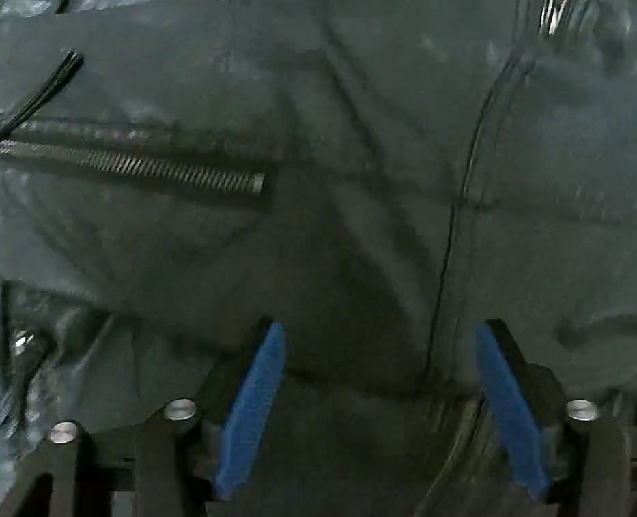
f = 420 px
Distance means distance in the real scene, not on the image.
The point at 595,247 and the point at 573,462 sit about 0.089 m from each other.
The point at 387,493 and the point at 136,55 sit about 0.189 m from each other.
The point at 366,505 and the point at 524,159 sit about 0.129 m from each other.
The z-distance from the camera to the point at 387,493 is 0.123 m.
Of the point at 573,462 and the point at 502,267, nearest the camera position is the point at 573,462.
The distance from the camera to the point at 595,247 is 0.122 m.
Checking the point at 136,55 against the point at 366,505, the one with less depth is the point at 366,505.
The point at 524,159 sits 0.127 m from the camera.
